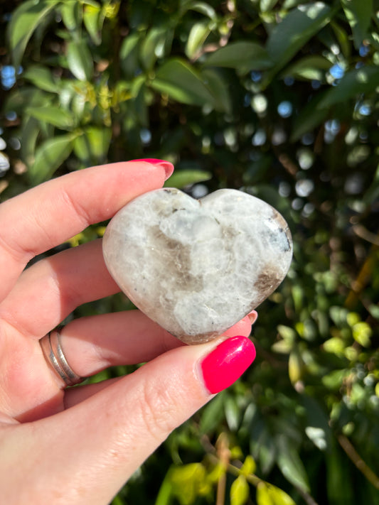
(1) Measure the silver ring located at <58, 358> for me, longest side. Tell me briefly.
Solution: Roughly 2.0 centimeters at its longest.
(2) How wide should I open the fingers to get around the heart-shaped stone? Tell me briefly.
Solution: roughly 5.6 centimeters
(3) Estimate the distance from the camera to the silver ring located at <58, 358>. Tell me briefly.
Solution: Roughly 24.7 centimeters from the viewpoint.
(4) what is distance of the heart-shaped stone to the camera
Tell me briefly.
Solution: Approximately 21.0 centimeters.
